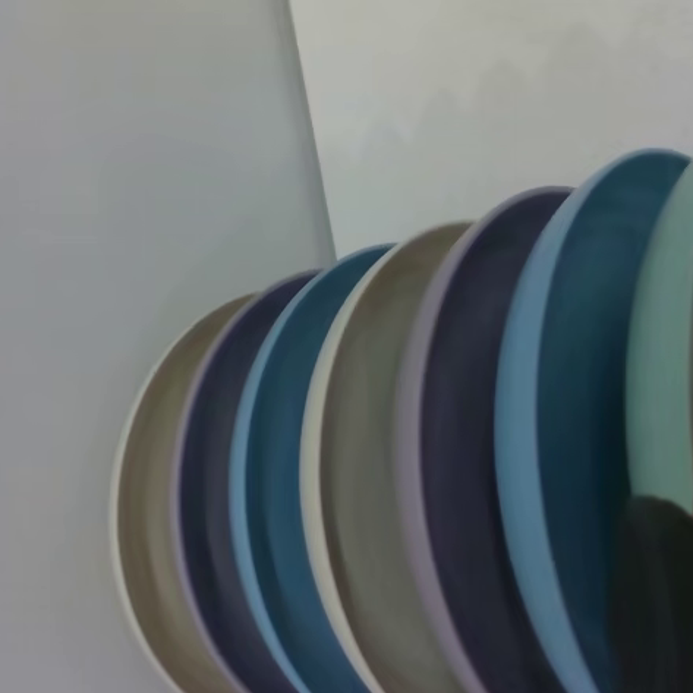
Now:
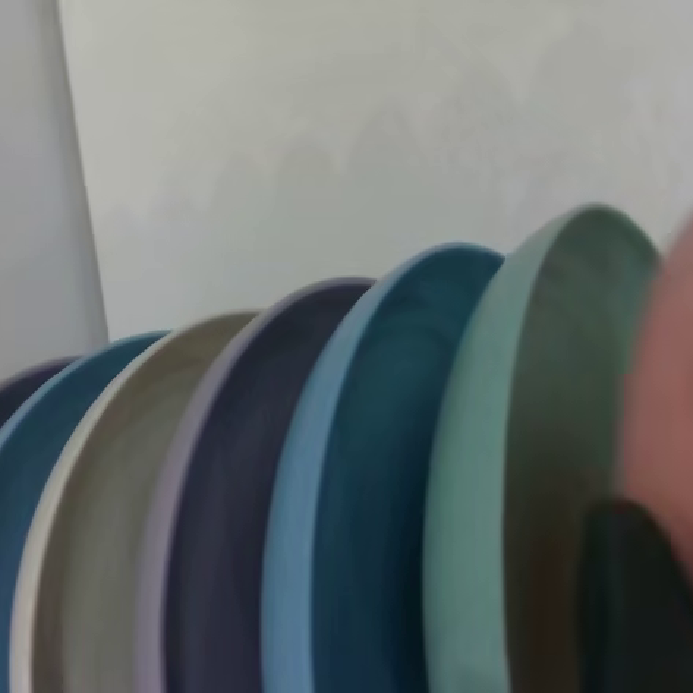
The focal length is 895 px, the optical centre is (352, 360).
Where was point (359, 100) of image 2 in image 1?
[592, 32]
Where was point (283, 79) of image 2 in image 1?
[517, 19]
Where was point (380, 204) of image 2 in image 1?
[612, 128]
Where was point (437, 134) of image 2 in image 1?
[670, 57]
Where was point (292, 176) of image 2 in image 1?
[525, 108]
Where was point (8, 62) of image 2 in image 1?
[261, 26]
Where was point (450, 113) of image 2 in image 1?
[683, 37]
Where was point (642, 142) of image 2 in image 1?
out of view
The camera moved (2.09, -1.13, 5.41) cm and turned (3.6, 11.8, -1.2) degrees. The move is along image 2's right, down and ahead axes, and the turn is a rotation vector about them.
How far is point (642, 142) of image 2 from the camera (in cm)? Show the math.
In image 1: out of view, so can't triangulate
Depth by eye ≈ 29.8 cm
